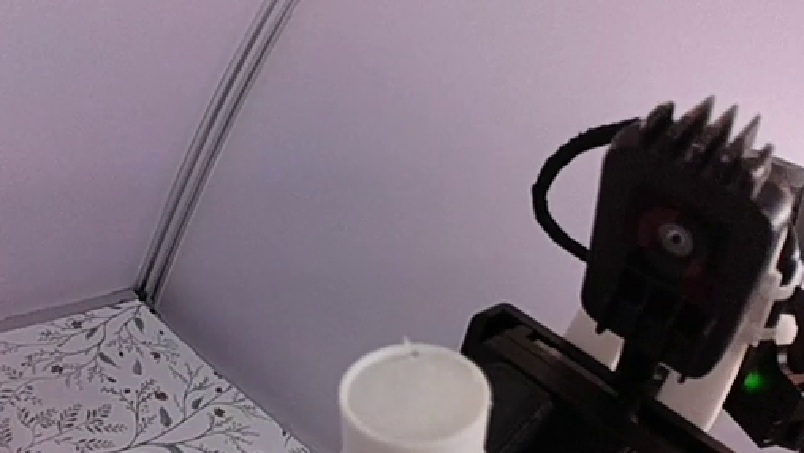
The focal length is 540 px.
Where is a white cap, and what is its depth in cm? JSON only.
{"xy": [415, 401], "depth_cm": 6.1}
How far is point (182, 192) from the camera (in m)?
0.71
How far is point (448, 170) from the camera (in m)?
0.61
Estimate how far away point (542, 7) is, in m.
0.56
